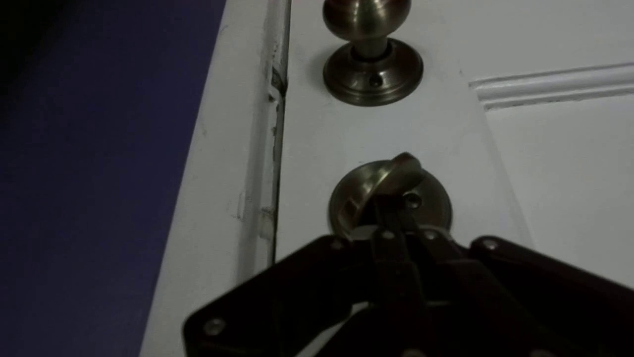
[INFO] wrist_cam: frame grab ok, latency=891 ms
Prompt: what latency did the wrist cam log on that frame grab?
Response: The logged latency was 891 ms.

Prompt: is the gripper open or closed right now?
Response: closed on the thumb-turn

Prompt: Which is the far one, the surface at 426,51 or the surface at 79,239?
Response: the surface at 426,51

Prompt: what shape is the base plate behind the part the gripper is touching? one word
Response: round

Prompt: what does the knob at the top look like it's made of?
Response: brass or bronze-toned metal

